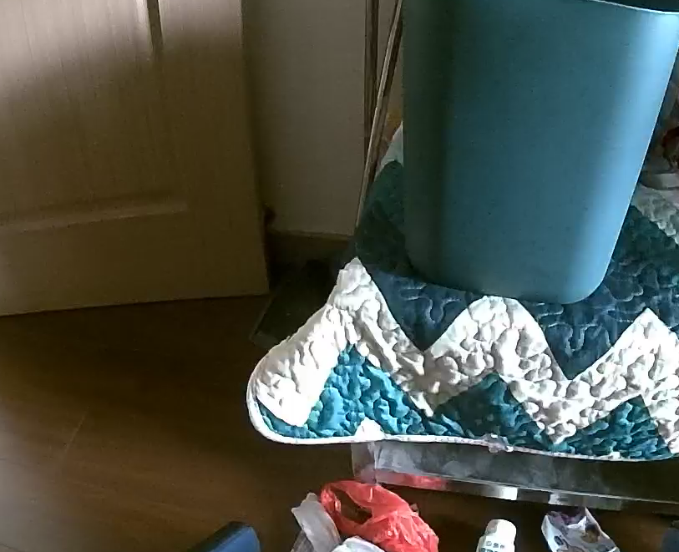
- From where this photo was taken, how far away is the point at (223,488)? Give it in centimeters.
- 87.2 cm
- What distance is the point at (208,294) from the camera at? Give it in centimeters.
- 119.6 cm
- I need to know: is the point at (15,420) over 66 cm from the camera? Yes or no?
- Yes
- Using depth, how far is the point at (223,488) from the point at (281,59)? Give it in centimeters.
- 67.4 cm
